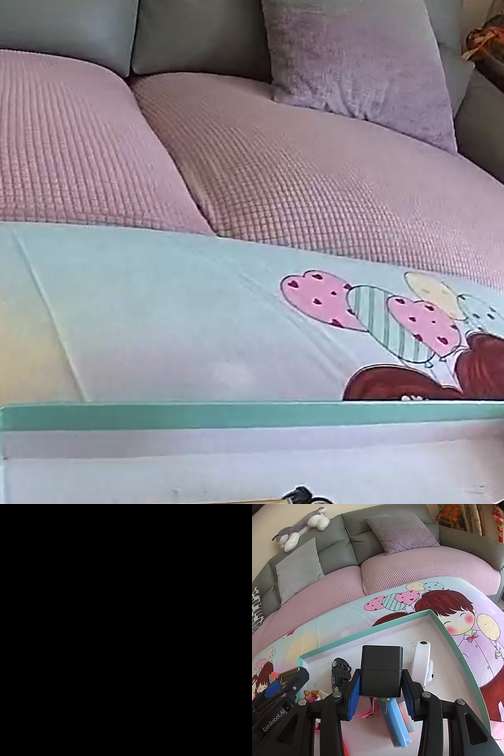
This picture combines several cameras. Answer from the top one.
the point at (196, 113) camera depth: 66.6 centimetres.
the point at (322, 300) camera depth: 32.9 centimetres.
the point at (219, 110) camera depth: 66.7 centimetres.
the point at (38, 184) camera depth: 36.5 centimetres.
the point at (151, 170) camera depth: 45.1 centimetres.
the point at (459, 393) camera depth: 30.3 centimetres.
